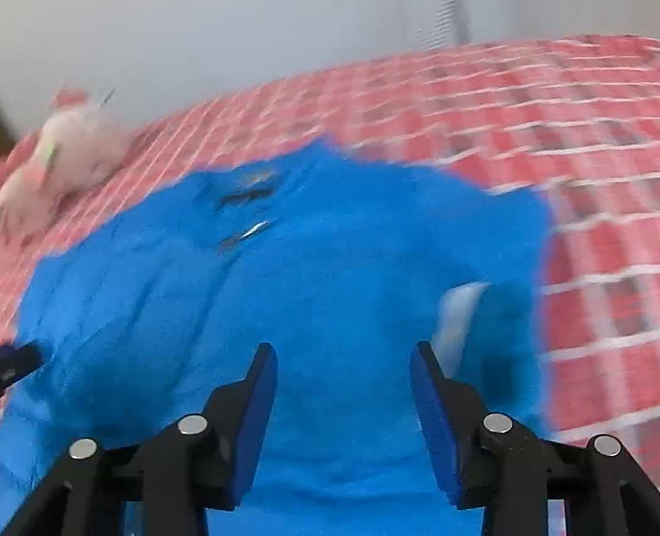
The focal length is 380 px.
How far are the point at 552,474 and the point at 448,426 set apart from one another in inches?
1.07

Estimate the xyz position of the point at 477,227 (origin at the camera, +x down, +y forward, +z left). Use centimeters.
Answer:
(-2.7, 23.7, -9.7)

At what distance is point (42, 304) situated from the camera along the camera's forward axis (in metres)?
0.317

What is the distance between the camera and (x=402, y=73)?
1.638 ft

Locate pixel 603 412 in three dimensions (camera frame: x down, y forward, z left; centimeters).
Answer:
(8.4, 16.5, -15.5)

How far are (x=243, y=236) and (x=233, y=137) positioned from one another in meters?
0.243

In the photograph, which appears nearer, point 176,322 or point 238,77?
point 176,322

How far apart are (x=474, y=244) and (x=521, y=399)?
104 mm

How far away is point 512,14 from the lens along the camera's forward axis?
0.733 meters

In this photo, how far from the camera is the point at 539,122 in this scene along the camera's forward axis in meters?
0.339

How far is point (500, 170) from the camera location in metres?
0.308

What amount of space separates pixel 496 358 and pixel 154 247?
1.041ft

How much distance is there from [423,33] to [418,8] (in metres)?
0.072

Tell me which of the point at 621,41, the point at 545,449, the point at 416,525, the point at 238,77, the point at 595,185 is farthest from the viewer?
the point at 238,77

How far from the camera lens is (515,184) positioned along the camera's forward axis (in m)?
0.293

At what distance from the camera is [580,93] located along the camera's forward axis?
0.357m

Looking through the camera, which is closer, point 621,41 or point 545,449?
point 545,449

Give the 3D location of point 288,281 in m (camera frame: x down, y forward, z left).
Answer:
(0.010, 0.279, 0.030)

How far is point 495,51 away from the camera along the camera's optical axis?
48.4cm

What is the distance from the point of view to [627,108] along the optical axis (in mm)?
318

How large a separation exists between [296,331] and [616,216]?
0.861 feet

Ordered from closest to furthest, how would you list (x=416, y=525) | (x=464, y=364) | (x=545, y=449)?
(x=545, y=449), (x=416, y=525), (x=464, y=364)

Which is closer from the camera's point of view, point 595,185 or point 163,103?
point 595,185
